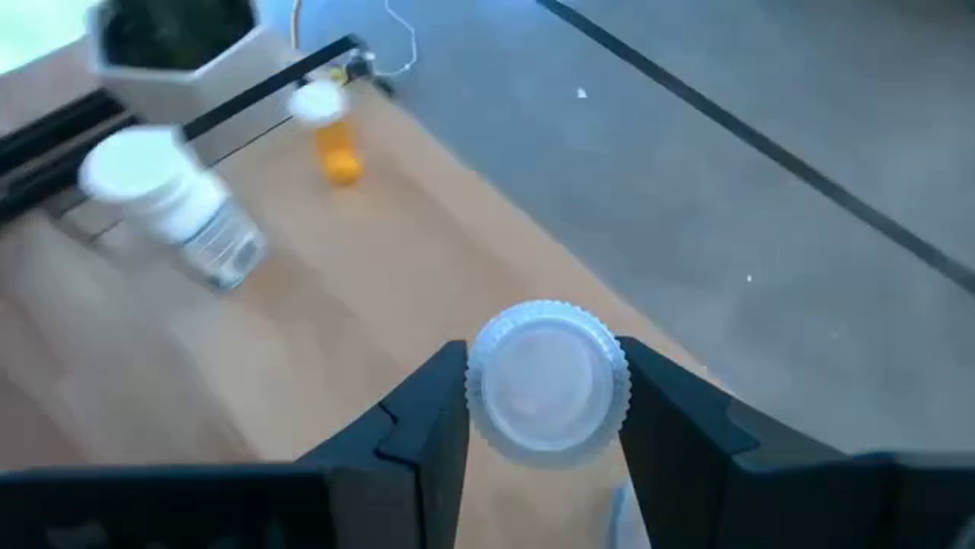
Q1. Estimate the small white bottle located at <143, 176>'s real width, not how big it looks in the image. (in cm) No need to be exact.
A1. 4cm

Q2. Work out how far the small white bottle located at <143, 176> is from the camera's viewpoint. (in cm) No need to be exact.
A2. 21cm

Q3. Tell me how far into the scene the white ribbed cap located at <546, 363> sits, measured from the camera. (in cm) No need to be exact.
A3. 9cm

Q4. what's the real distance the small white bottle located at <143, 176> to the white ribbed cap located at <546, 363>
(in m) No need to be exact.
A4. 0.21m

